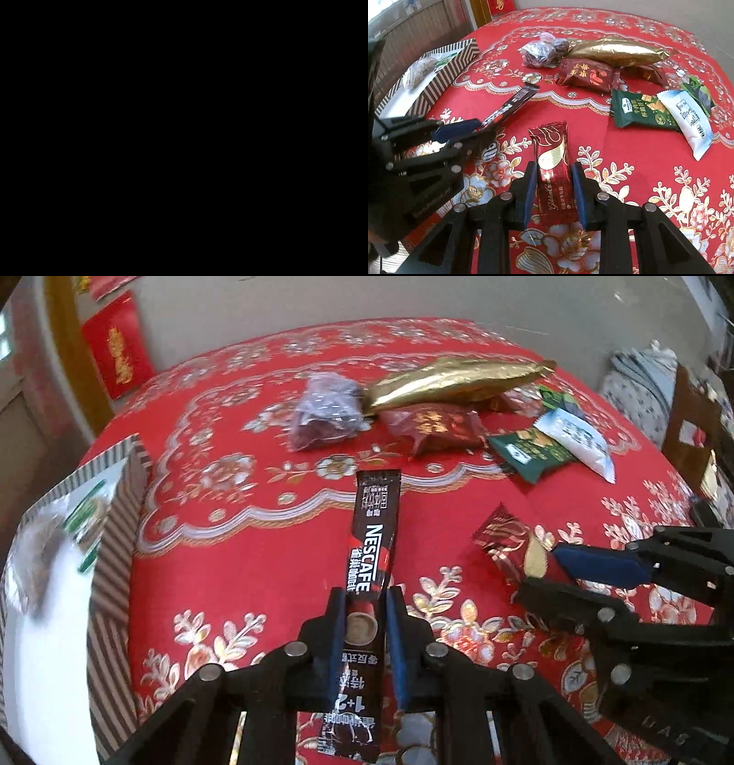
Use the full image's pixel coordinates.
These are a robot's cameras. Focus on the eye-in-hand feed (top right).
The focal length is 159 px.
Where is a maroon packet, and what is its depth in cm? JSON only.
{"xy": [587, 75], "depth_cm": 14.6}
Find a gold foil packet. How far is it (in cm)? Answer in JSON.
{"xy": [618, 52], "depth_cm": 13.6}
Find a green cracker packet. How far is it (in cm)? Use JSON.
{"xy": [641, 113], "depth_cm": 12.0}
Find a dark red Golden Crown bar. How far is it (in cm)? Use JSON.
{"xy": [553, 169], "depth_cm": 11.4}
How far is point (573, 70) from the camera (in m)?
0.151
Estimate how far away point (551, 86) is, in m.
0.167
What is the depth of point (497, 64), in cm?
23.0
